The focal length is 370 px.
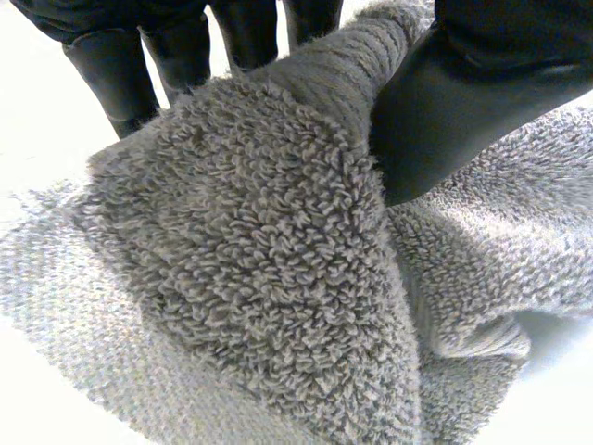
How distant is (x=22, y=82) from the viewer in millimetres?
509

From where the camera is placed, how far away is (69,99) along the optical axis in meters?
0.54

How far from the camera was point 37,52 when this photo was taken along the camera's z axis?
50.7 centimetres

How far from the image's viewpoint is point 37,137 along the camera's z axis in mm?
534

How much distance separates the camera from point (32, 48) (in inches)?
19.83

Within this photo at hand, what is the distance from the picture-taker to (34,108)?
52.3 cm
